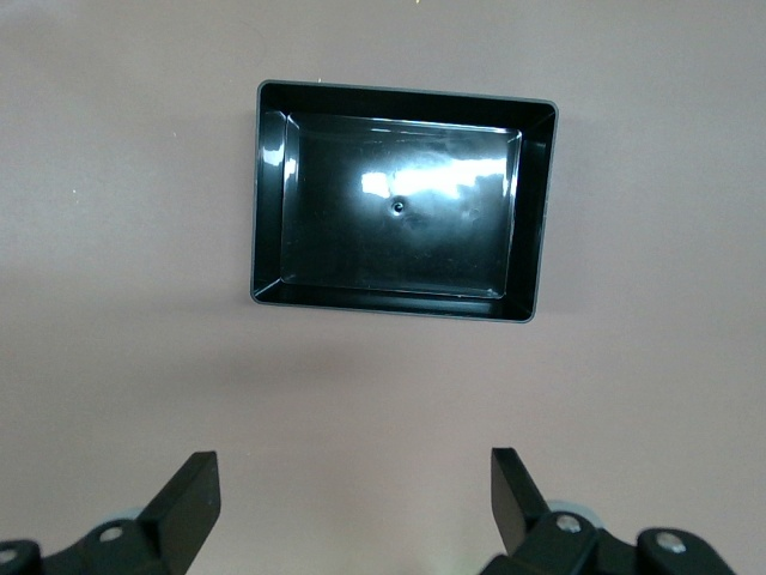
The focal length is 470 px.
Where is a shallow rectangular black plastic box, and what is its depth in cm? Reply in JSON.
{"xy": [400, 200], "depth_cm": 59.9}
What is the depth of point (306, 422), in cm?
64.3
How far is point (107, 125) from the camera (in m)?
0.59
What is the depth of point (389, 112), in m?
0.56
